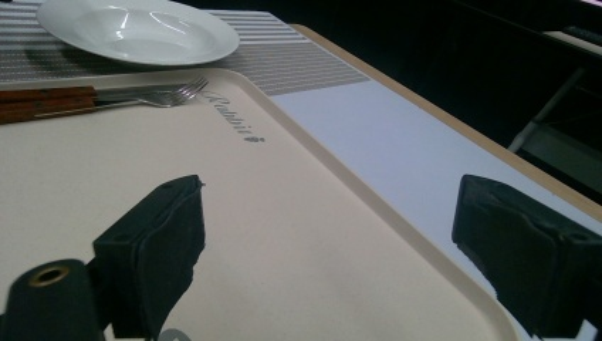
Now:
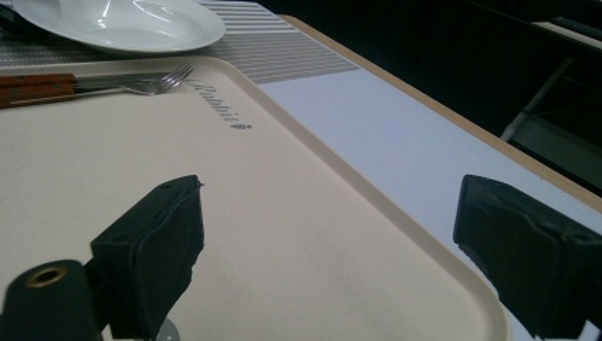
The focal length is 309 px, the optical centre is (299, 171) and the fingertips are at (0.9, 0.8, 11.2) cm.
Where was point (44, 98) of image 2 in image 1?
[66, 111]
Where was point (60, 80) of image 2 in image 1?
[81, 93]
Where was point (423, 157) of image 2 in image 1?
[431, 168]
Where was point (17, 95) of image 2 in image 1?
[41, 108]
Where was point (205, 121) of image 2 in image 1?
[219, 133]
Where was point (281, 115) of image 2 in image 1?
[293, 128]
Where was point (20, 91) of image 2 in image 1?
[44, 104]
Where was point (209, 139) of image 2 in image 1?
[223, 152]
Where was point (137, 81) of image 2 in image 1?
[153, 93]
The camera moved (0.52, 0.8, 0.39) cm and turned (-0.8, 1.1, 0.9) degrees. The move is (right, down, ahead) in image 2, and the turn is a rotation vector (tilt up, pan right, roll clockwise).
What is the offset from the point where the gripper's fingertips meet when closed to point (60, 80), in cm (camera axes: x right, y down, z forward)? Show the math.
In image 1: (81, 93)
Lens distortion: small
Corrected for the turn = (81, 93) rotated by (0.8, -1.1, -0.9) degrees = (70, 91)
Parallax in y = 91 - 80 = 11 px
Pixels from centre = 91 - 171 = -80 px
Depth = (focal length × move down - pixels from centre × move ahead) / parallax = (309 × 0.8 - (-80) × 0.39) / 11 = (247.2 - (-31.2)) / 11 = 278.4 / 11 = 25.3 cm
Right of the camera ≈ -19.8 cm
Down from the camera ≈ -7.6 cm
From the fingertips = (right, down, depth) - fingertips = (-19.8, -7.6, 25.3) - (0.9, 0.8, 11.2) = (-20.7, -8.4, 14.1) cm
Between the fingers? no
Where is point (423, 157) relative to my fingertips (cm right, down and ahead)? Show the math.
In image 1: (431, 168)
Lens distortion: small
Corrected for the turn = (431, 168) rotated by (0.8, -1.1, -0.9) degrees = (424, 162)
Parallax in y = 162 - 157 = 5 px, too small to triangulate
Estimated depth ≈ 33.5 cm
Right of the camera = (x - centre x) × depth / focal length = (423 - 299) × 33.5 / 309 = 13.4 cm
Down from the camera = (y - centre y) × depth / focal length = (157 - 171) × 33.5 / 309 = -1.5 cm
From the fingertips = (right, down, depth) - fingertips = (13.4, -1.5, 33.5) - (0.9, 0.8, 11.2) = (12.5, -2.3, 22.3) cm
Between the fingers? no
